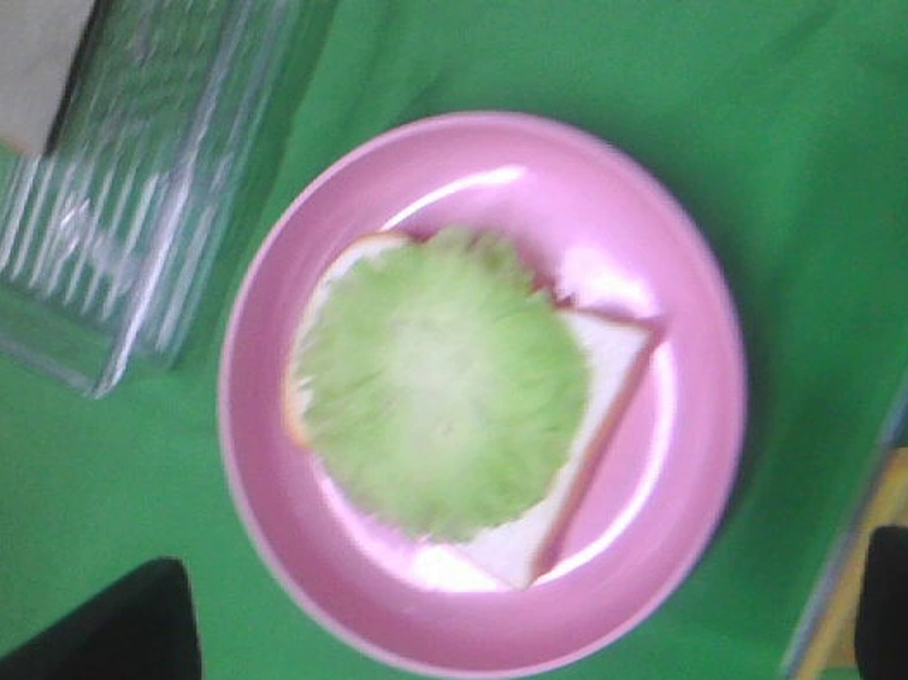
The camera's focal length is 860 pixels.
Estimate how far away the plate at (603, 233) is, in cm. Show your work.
True size ≈ 21.1 cm
Edge pixels: (482, 112), (482, 679)
Apparent size = 679 − 112 = 567 px
Distance from the camera = focal length × true size / apparent size = 860 × 21.1 / 567 = 32.0 cm
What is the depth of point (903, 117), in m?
0.304
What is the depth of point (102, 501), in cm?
41.0
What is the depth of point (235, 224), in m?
0.381
